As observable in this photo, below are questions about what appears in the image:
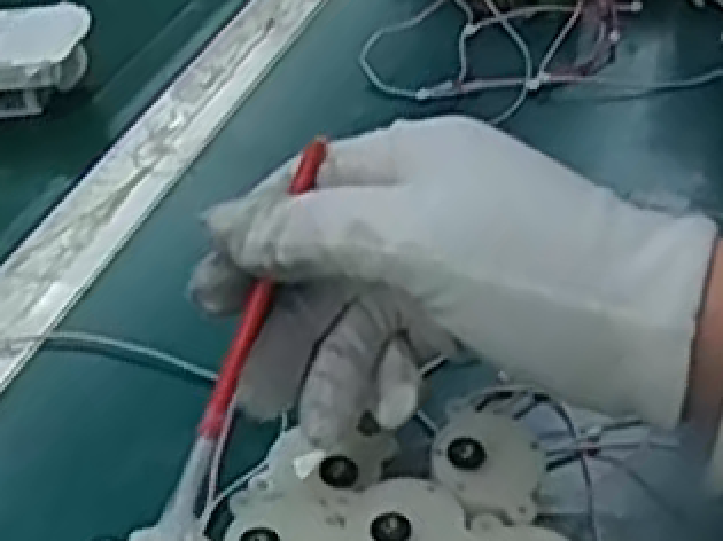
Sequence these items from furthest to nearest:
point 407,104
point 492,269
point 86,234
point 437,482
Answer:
point 407,104
point 86,234
point 437,482
point 492,269

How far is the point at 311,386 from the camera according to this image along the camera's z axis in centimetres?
34.3

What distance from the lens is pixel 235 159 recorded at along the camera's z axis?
1.857ft

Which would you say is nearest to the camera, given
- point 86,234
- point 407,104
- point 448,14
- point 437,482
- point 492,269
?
point 492,269

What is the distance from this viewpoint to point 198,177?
1.829ft

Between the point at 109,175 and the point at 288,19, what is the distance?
0.15 meters

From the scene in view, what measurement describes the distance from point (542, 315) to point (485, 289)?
0.052ft

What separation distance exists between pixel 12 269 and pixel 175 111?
125mm

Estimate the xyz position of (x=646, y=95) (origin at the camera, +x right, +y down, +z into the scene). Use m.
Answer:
(0.126, -0.078, 0.585)

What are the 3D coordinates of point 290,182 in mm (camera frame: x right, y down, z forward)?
(-19, -23, 349)

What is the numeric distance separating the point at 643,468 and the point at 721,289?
0.10m

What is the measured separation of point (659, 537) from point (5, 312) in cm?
24.5

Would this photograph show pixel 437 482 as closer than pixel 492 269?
No

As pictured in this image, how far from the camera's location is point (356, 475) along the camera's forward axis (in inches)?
14.63

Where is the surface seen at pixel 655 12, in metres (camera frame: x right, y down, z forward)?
(0.145, -0.128, 0.650)

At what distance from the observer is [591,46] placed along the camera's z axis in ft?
2.02

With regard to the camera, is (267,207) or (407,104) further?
(407,104)

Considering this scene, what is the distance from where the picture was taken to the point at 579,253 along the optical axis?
0.32 metres

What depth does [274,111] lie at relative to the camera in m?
0.59

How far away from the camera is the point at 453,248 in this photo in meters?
0.31

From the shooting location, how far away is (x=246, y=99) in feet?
1.99

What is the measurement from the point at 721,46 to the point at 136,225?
0.930 feet

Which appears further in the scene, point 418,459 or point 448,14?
point 448,14
